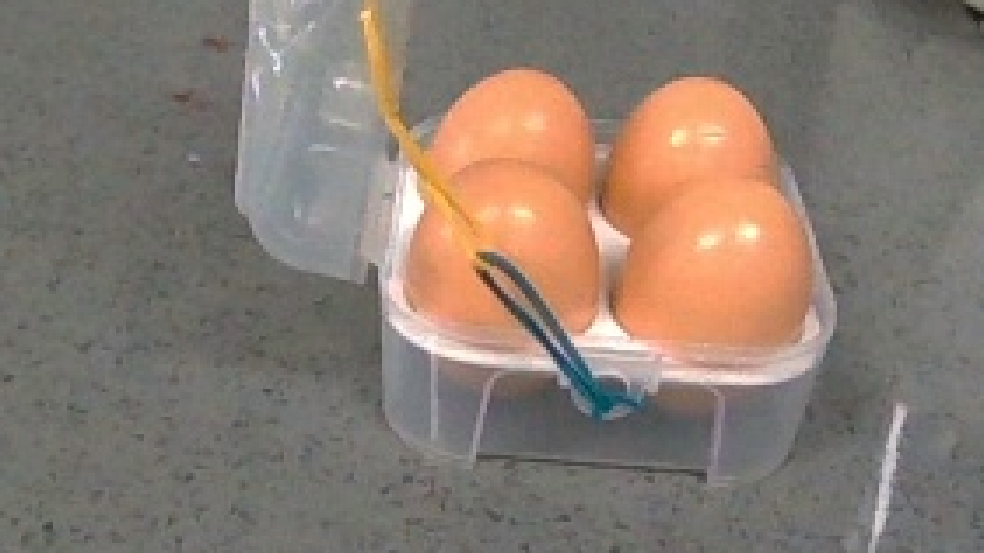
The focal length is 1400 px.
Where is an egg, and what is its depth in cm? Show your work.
Pixel: (695, 134)
Edges: (608, 177), (756, 114)
Apparent size = sqrt((756 - 608)^2 + (177 - 114)^2) = 161 px
Real size ≈ 3.8 cm
Distance = focal length * real size / apparent size = 1400 * 3.8 / 161 = 33.0 cm
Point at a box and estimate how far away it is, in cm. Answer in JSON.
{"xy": [327, 197], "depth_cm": 29.4}
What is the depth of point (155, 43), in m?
0.501
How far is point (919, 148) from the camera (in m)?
0.460
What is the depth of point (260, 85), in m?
0.277
